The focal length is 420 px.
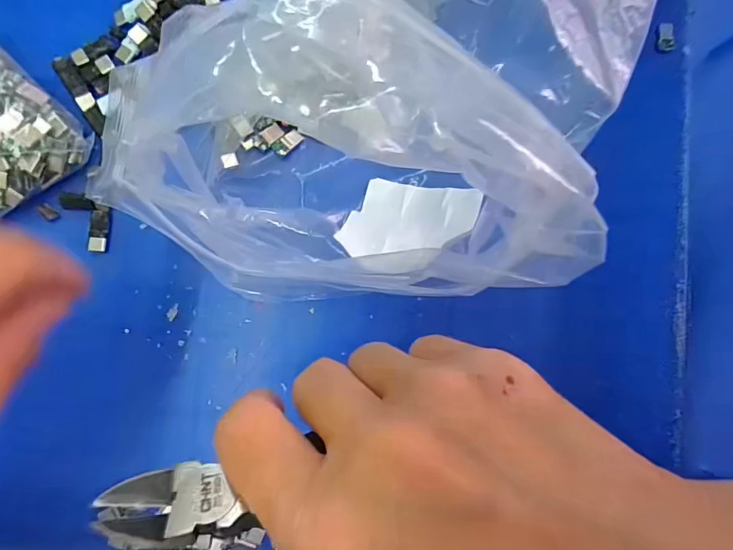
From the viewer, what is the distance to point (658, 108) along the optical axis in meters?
0.235

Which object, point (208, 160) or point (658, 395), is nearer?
point (208, 160)

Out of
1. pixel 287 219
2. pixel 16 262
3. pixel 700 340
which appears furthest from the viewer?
pixel 700 340

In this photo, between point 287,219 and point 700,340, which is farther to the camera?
point 700,340

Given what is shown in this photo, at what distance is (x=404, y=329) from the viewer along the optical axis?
21.6 centimetres

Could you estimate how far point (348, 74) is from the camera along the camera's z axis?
0.121 meters

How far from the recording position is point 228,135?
210 mm

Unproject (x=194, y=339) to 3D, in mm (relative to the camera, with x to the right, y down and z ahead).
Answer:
(-85, 32, 206)

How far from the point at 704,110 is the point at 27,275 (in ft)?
1.001

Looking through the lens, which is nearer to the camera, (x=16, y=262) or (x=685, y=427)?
(x=16, y=262)

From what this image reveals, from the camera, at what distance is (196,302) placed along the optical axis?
0.679 feet

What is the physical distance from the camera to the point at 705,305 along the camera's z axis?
0.214 metres

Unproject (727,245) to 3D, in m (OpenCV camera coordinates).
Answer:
(0.178, -0.014, 0.206)

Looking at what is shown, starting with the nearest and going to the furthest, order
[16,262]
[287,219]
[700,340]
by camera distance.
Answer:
1. [16,262]
2. [287,219]
3. [700,340]

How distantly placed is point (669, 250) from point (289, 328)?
0.685ft

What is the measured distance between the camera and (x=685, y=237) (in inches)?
8.95

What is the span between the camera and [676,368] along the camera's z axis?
0.736 feet

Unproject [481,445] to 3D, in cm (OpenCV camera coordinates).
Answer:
(2.4, 3.6, 8.7)

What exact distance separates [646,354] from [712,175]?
0.099m

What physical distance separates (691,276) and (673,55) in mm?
125

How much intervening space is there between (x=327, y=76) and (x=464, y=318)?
0.142m

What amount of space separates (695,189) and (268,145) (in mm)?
228

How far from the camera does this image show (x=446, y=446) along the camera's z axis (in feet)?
0.282
